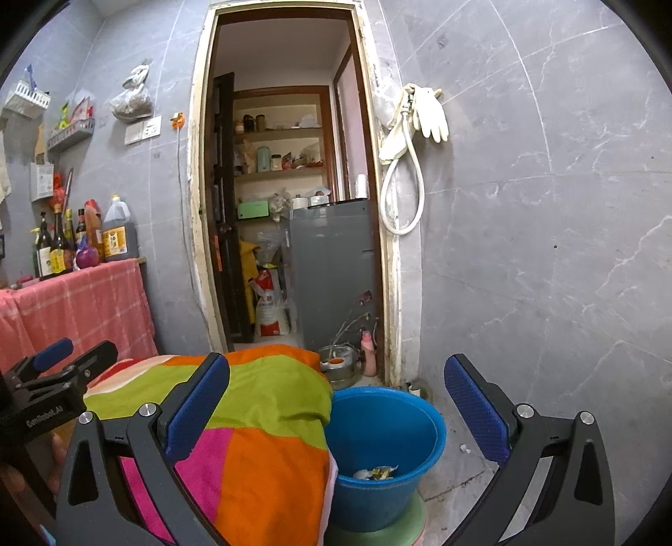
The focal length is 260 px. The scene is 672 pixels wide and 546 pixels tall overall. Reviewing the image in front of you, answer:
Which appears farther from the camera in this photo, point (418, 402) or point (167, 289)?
point (167, 289)

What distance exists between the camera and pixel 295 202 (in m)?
2.02

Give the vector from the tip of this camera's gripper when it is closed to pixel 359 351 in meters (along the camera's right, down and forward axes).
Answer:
(0.131, 0.322, 1.130)

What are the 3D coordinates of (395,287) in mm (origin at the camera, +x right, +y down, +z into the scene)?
(243, 28, 1001)

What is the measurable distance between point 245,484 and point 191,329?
0.79 metres

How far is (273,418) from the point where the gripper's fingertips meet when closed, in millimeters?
235

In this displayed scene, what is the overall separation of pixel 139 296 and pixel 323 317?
0.90m

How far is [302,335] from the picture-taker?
1.35 m

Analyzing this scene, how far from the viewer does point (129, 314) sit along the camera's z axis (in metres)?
0.61

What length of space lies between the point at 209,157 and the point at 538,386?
133.1cm

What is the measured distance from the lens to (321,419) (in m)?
0.37

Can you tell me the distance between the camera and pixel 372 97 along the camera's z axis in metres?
0.82

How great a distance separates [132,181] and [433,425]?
1.17 meters

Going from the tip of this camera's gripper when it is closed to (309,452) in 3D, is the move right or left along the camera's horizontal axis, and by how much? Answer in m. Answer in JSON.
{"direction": "left", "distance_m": 0.031}

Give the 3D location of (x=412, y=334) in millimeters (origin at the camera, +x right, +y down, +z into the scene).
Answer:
(337, 233, 1051)

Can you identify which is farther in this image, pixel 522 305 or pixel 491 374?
pixel 491 374

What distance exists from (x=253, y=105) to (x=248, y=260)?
145.5 cm

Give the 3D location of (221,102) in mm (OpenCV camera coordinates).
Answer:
(-803, -1268, 1397)

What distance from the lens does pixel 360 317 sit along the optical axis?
1332 millimetres

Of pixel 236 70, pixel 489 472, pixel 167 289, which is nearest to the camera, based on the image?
pixel 489 472

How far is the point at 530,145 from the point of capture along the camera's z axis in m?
0.39

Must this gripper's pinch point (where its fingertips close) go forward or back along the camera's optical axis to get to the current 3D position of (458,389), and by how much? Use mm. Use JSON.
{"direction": "back", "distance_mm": 35}

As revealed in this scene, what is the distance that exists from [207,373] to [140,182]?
0.99 m

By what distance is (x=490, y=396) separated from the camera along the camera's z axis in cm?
7.3

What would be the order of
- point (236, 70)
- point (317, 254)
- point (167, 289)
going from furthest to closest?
1. point (236, 70)
2. point (317, 254)
3. point (167, 289)

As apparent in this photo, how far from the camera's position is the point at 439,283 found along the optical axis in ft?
2.88

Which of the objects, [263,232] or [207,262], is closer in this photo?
[207,262]
